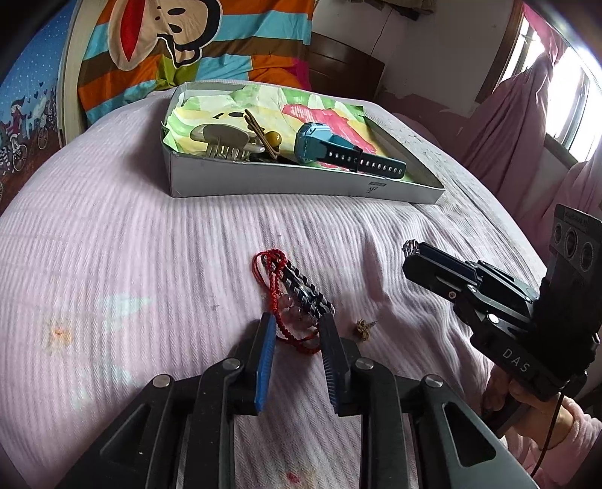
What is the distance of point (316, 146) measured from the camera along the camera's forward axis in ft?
0.636

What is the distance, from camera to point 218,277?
11.5 centimetres

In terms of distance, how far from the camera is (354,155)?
0.603 feet

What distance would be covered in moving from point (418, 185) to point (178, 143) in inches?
10.08

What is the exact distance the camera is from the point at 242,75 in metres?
0.855

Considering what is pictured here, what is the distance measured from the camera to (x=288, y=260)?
0.474 ft

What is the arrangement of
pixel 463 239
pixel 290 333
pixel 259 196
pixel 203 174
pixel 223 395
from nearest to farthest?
pixel 223 395 → pixel 290 333 → pixel 203 174 → pixel 259 196 → pixel 463 239

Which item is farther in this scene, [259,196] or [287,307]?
[259,196]

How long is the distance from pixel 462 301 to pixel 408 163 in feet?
1.006

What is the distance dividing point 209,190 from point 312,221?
0.080m

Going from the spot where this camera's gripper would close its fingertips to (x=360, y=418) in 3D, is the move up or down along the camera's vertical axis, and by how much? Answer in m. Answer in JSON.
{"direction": "down", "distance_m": 0.039}

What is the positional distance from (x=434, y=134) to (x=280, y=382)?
1.470 m

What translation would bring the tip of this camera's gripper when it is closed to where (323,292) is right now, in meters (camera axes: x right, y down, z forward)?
(0.016, -0.016, 0.012)

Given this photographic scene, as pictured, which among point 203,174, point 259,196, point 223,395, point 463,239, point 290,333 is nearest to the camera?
point 223,395

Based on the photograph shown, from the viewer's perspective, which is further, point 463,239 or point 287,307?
point 463,239

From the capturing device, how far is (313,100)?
0.338m

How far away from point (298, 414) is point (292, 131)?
12.35 inches

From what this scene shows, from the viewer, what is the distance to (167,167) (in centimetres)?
13.2

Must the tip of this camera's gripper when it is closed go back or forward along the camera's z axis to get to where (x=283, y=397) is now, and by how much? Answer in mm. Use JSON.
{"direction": "back", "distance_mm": 44}

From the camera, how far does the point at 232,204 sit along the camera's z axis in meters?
0.157

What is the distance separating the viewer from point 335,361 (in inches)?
3.12

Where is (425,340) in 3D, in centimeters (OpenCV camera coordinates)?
(9.5, 5.8, 14.6)

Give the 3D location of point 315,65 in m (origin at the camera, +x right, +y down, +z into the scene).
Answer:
(0.124, -1.335, 1.143)

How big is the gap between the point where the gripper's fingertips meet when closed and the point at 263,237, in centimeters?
5.9

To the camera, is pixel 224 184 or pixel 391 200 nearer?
pixel 224 184

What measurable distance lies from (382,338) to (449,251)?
0.141m

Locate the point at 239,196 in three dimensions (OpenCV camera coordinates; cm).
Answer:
(-4.3, -4.9, 16.5)
